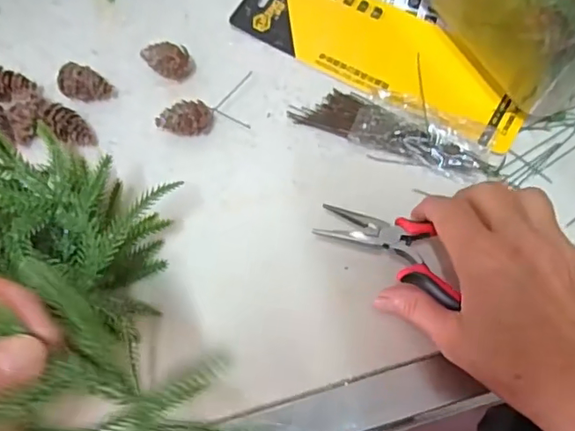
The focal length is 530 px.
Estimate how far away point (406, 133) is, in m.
0.35
